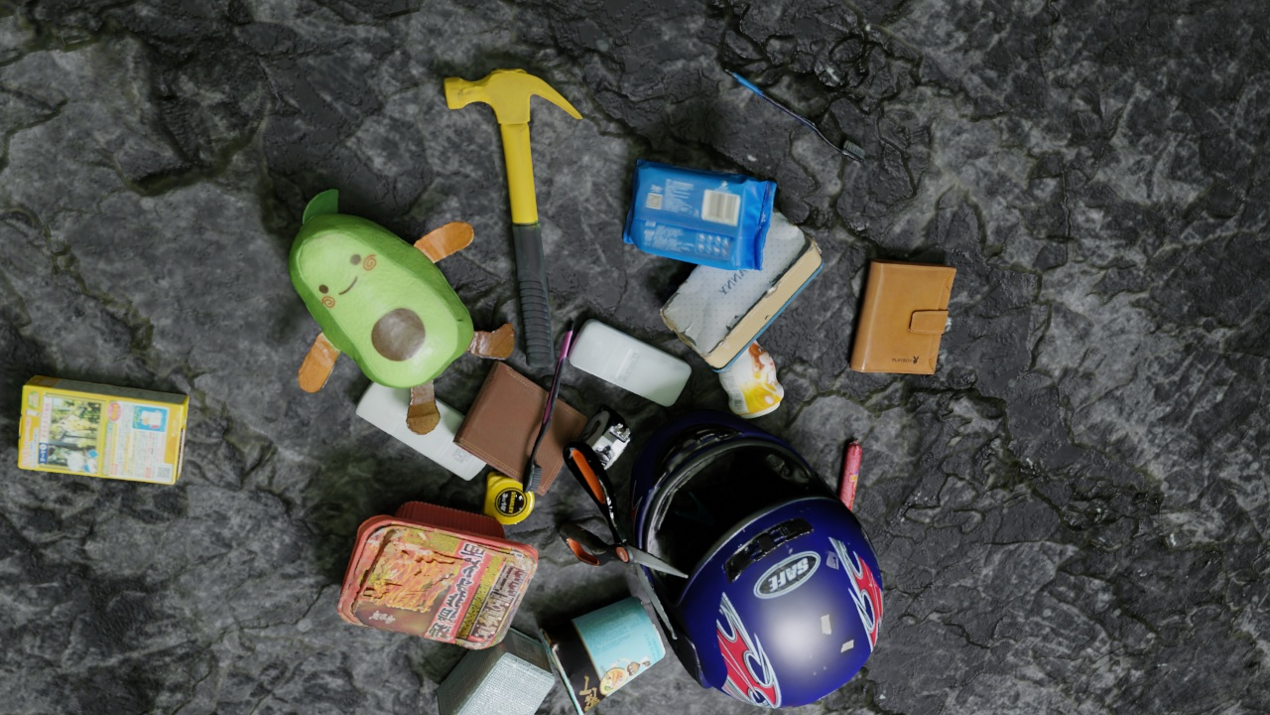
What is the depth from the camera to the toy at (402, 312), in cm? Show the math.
Edges: (323, 192), (426, 433)
Physical span across the view ≈ 25.6 cm
Apparent span = sqrt((426 - 323)^2 + (433 - 192)^2) = 262 px
Focal length ≈ 910 px
Distance from the camera = focal length * physical span / apparent span = 910 * 25.6 / 262 = 88.9 cm
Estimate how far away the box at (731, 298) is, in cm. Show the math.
Edges: (798, 227), (686, 345)
Physical span across the view ≈ 17.1 cm
Apparent span = sqrt((798 - 686)^2 + (345 - 227)^2) = 163 px
Distance from the camera = focal length * physical span / apparent span = 910 * 17.1 / 163 = 95.5 cm
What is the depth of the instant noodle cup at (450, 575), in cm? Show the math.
Edges: (351, 553), (526, 591)
Physical span across the view ≈ 19.1 cm
Apparent span = sqrt((526 - 351)^2 + (591 - 553)^2) = 179 px
Distance from the camera = focal length * physical span / apparent span = 910 * 19.1 / 179 = 97.1 cm
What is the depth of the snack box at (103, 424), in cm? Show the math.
Edges: (19, 422), (184, 440)
Physical span across the view ≈ 16.2 cm
Apparent span = sqrt((184 - 19)^2 + (440 - 422)^2) = 166 px
Distance from the camera = focal length * physical span / apparent span = 910 * 16.2 / 166 = 88.8 cm
